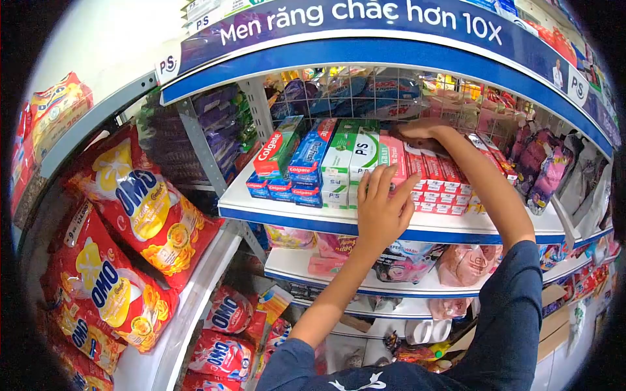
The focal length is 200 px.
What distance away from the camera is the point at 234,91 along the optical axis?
467 mm

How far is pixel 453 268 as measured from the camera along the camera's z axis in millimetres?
454

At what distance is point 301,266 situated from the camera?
2.198 feet

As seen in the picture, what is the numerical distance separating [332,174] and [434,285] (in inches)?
19.60

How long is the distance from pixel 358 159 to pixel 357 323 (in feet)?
3.525

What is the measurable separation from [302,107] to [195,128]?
341 mm

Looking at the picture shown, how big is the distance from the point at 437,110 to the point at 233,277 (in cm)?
87.7

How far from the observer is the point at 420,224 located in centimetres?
31.8

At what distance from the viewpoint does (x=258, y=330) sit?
0.712m

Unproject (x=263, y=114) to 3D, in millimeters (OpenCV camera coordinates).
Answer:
(-165, -242, 541)

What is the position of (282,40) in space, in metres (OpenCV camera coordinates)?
(-0.042, -0.170, 0.169)

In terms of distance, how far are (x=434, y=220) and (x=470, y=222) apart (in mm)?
82

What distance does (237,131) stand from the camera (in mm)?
555

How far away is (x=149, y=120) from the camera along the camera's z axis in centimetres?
41.2

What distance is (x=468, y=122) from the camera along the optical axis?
42.0 centimetres

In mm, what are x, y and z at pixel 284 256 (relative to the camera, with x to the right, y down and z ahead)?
(-119, 202, 658)

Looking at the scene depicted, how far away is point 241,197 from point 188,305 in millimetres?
320

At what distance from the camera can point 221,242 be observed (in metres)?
0.508
